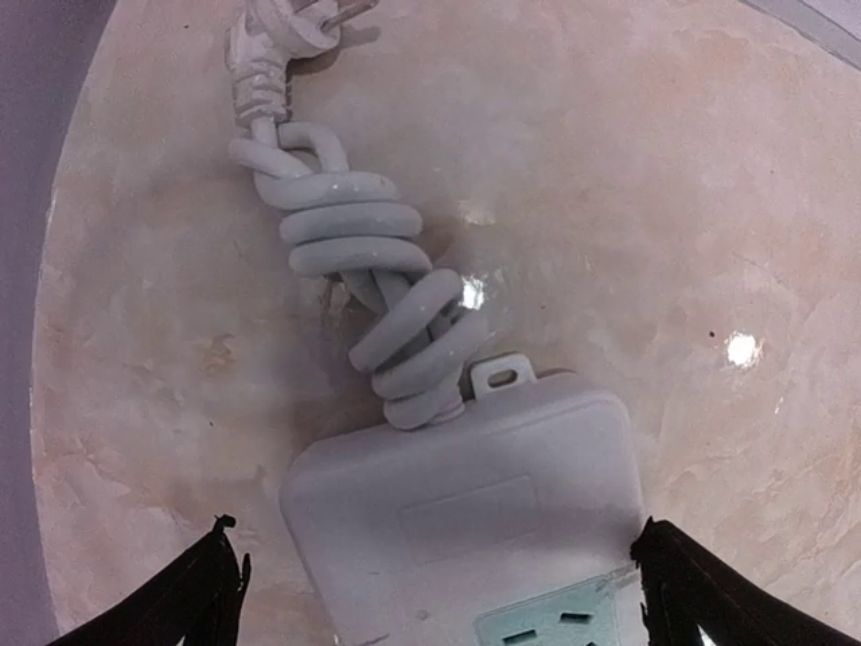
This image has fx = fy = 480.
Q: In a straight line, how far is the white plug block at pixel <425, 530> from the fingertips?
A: Around 8 millimetres, I'd say.
